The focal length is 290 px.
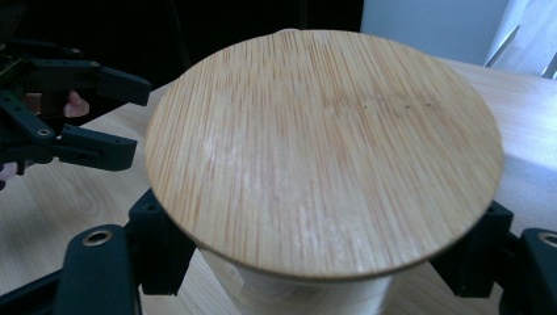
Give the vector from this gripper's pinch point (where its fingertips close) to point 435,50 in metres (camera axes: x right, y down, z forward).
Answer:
(0.816, -0.570, 1.375)

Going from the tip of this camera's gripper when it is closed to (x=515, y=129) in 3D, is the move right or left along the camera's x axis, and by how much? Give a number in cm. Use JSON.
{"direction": "right", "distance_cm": 22.7}

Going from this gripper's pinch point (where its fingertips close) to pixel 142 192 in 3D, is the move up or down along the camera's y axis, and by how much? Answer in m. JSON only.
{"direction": "down", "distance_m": 0.026}

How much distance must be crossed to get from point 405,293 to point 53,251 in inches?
10.43

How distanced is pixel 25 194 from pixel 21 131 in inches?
7.45

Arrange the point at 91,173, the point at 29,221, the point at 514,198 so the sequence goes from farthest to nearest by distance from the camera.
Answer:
the point at 91,173 > the point at 29,221 > the point at 514,198

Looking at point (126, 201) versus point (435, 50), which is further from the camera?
point (435, 50)

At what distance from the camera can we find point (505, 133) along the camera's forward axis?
0.278 metres

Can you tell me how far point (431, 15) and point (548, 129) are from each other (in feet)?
4.641

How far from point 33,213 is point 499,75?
542mm

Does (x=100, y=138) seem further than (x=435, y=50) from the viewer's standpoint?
No

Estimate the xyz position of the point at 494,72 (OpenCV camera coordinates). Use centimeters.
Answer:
(28.0, -11.0, 36.7)

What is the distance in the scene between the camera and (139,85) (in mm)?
235

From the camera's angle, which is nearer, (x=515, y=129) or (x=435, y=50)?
(x=515, y=129)

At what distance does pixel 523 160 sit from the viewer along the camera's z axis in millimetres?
248

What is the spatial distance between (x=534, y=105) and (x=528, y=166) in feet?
0.364

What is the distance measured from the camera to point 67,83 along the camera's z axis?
20.2cm

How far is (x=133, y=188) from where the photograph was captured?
10.78 inches

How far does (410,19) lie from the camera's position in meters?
1.477

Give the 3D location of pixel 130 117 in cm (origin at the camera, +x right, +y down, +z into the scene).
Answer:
(-19.4, -5.3, 37.5)

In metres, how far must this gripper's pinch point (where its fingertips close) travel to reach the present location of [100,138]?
0.116

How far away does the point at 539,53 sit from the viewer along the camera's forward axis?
1.609 m

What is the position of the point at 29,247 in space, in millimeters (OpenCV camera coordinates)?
(-204, 74, 233)

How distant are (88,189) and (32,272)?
0.275ft

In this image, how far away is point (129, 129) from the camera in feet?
1.159

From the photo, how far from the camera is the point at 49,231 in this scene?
243 mm

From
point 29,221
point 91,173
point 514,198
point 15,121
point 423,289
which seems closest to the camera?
point 15,121
